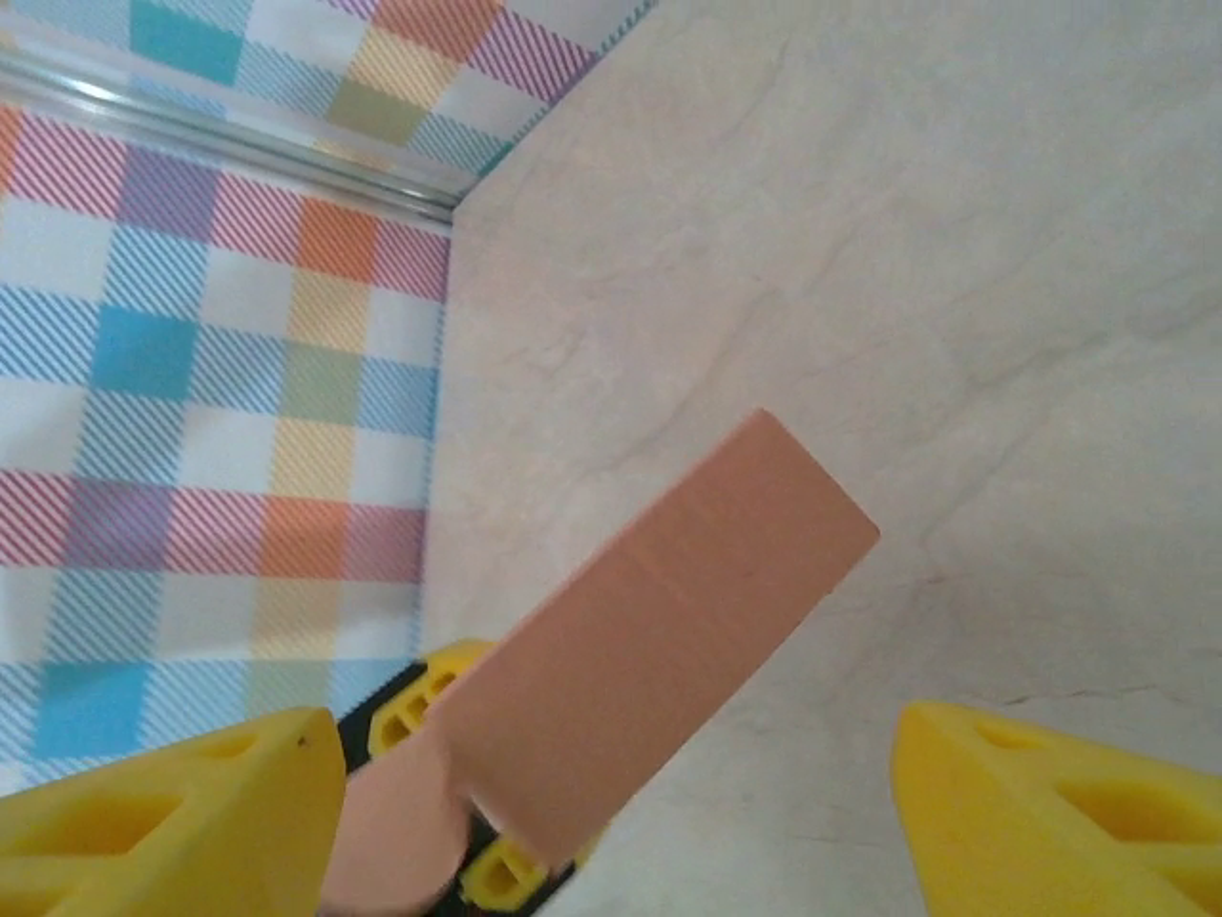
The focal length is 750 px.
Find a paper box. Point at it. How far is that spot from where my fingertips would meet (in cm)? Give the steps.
Where the fingertips would meet: at (614, 744), depth ~ 9.3 cm
Paper box: at (669, 631), depth ~ 15.8 cm
Forward = object depth - fingertip depth = 15.8 - 9.3 = 6.5 cm
Right of the fingertips ~ 1.3 cm
Down from the fingertips ~ 0.1 cm
Total distance = sqrt(forward**2 + right**2 + down**2) = sqrt(6.5**2 + 1.3**2 + 0.1**2) = 6.6 cm
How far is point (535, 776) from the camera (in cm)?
14.8
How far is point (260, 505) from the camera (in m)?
0.803
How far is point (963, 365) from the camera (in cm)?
31.4
